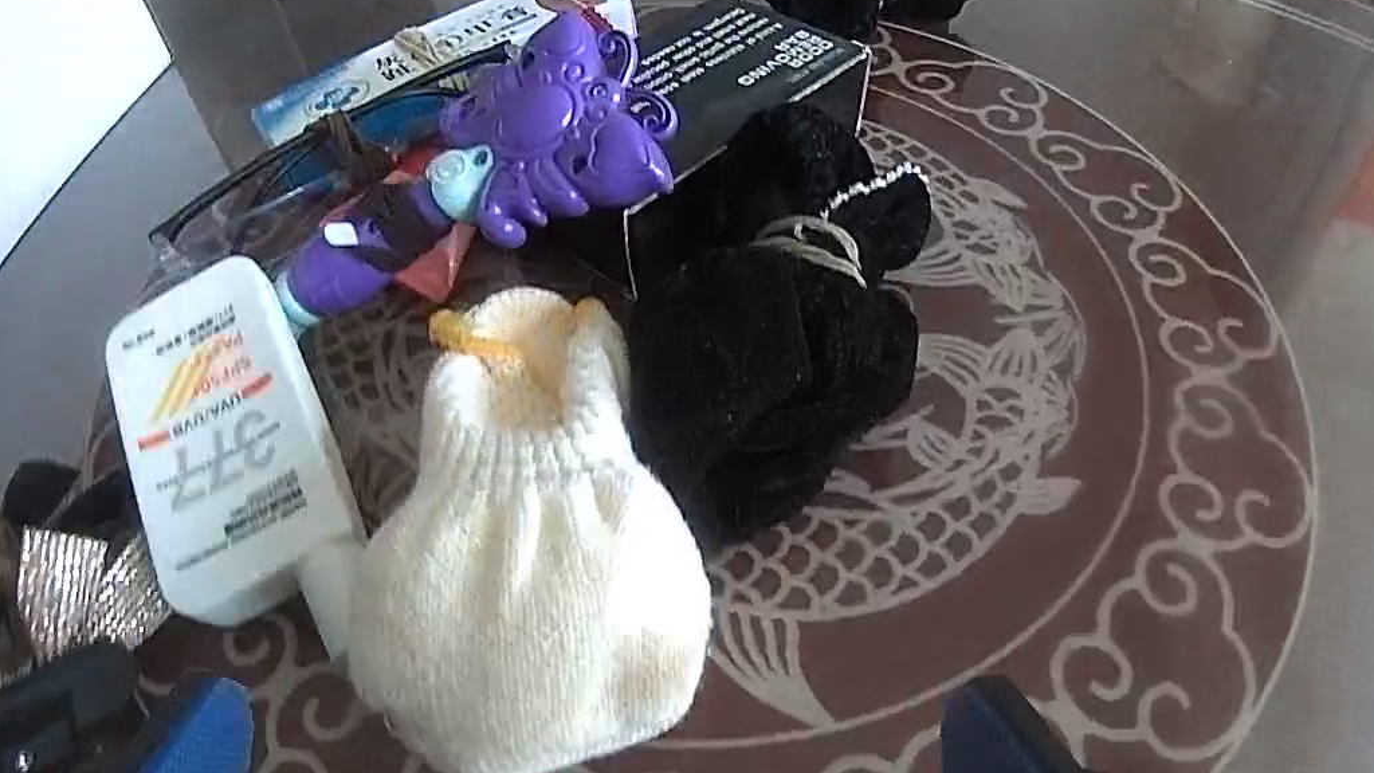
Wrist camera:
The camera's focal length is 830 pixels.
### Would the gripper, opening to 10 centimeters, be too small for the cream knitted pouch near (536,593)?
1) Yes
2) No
2) No

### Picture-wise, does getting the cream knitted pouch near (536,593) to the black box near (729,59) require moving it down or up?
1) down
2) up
2) up

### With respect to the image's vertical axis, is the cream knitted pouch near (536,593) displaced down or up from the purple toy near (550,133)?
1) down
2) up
1) down

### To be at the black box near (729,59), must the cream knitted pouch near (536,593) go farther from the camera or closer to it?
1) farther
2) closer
1) farther

